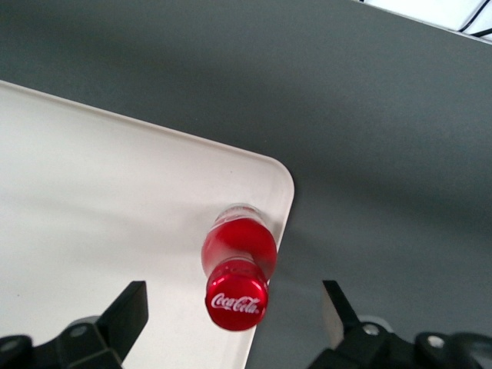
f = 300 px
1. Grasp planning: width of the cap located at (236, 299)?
Just about 1.1 inches.
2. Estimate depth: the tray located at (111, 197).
11.7 inches, roughly.
